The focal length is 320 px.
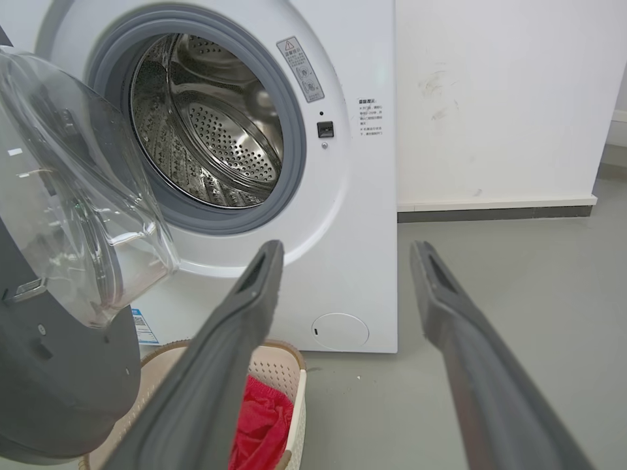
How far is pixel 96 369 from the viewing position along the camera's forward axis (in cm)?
26.6

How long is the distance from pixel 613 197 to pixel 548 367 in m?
0.878

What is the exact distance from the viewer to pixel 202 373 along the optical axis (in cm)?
7.1

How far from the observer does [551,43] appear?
787 mm

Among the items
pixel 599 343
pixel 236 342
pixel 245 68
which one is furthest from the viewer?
pixel 245 68

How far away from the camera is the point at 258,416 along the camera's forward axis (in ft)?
1.716

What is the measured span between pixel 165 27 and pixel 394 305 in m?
0.541

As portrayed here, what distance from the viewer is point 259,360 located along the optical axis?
58.7cm

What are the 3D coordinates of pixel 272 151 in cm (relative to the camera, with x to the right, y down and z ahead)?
(-10.9, -22.1, 86.7)

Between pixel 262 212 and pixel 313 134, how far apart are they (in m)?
0.158

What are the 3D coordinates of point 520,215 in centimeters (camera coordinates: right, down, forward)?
(69.6, -6.5, 103.3)

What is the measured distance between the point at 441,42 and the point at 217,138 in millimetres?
656

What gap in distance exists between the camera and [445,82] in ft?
2.897

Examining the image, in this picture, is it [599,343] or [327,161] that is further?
[599,343]

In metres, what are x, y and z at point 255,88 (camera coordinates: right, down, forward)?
(-0.144, -0.359, 0.801)

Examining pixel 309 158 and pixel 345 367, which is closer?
pixel 309 158

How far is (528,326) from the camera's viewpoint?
2.228 feet

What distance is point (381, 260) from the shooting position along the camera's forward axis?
52.8 cm

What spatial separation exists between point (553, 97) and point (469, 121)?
234 mm

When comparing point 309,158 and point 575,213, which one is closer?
point 309,158

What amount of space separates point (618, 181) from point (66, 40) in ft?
5.616

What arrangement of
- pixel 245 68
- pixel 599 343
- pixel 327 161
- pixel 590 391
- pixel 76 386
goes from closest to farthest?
pixel 76 386 → pixel 327 161 → pixel 590 391 → pixel 599 343 → pixel 245 68

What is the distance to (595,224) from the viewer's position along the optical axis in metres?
0.947
